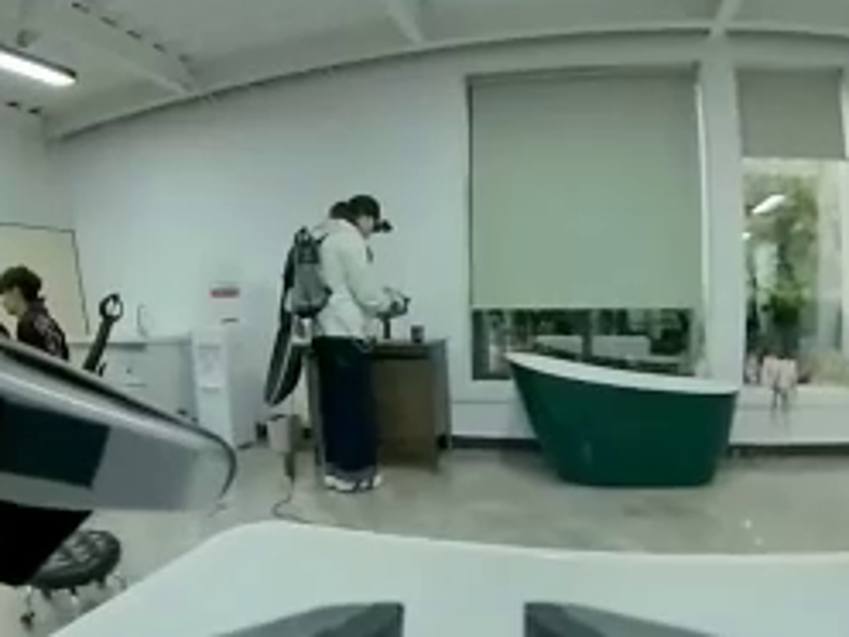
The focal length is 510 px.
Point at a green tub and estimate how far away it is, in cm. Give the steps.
Location: (611, 426)
Endpoints: (528, 414), (727, 444)
Span in the image = √((727 - 528)² + (444 - 414)²) = 201 px
Physical span ≈ 106.1 cm
Depth = focal length · physical span / span in the image = 510 · 106.1 / 201 = 269.2 cm
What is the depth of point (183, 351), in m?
3.64
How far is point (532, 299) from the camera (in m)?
3.39
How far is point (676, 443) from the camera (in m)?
2.49
